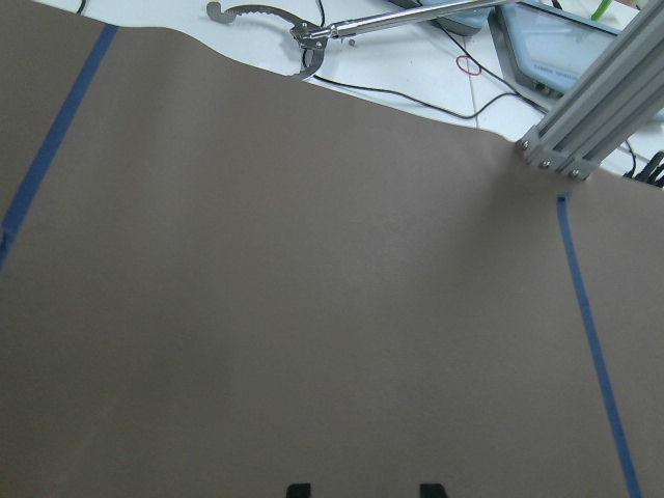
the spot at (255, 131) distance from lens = 36.6 cm
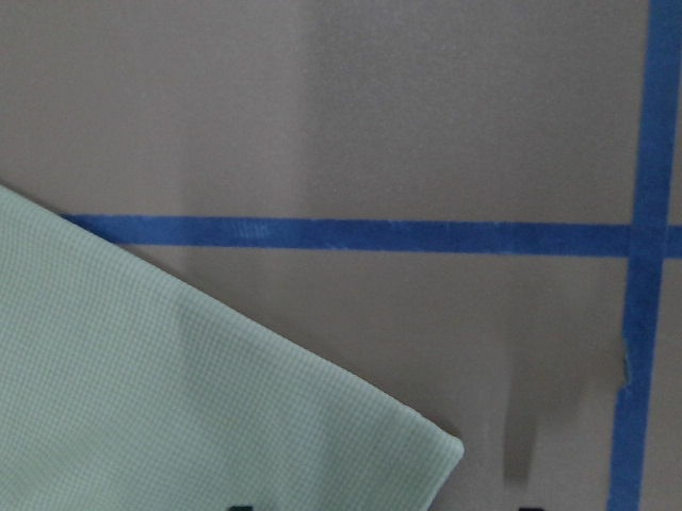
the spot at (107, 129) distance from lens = 16.5 cm
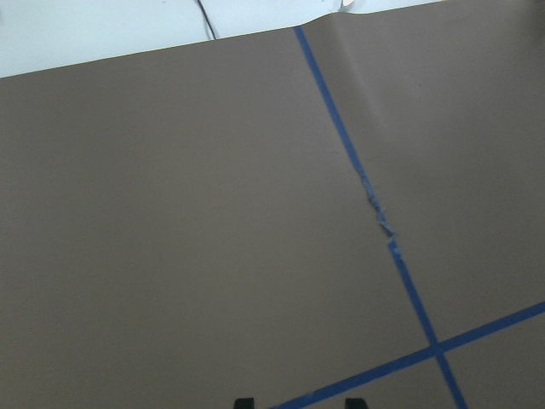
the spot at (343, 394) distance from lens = 36.3 cm
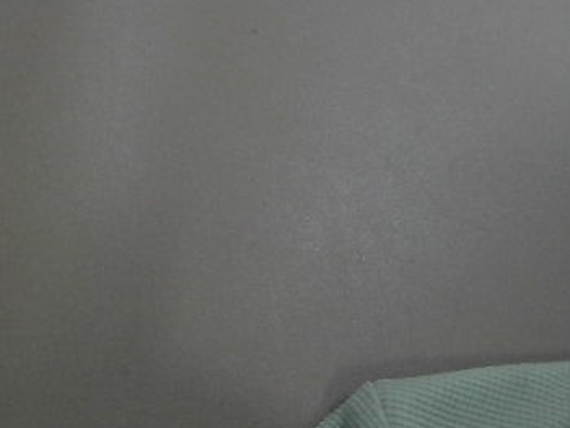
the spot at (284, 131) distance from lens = 25.9 cm
